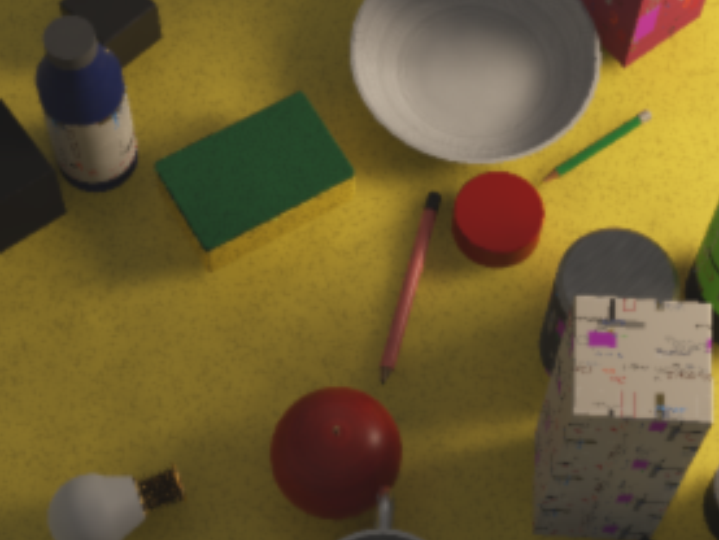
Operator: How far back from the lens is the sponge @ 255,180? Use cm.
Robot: 121 cm, roughly.
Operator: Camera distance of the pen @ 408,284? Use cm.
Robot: It's about 121 cm away.
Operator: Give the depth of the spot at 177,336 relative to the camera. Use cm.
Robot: Approximately 120 cm.
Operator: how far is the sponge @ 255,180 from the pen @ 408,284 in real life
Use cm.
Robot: Estimated: 12 cm.
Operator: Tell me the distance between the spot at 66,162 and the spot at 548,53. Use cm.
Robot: That's roughly 33 cm.
